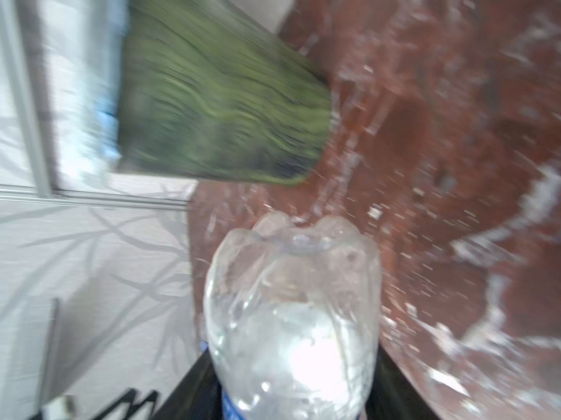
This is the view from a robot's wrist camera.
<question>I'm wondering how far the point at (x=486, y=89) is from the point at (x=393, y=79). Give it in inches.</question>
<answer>3.7 in</answer>
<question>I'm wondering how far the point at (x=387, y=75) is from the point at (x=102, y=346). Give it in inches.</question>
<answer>35.5 in</answer>
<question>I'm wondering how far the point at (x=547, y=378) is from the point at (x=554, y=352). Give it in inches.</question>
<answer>0.7 in</answer>
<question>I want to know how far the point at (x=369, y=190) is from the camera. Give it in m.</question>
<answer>0.277 m</answer>
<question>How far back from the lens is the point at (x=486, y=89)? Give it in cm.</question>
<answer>19.2 cm</answer>
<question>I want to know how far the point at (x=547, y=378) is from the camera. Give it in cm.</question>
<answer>15.4 cm</answer>
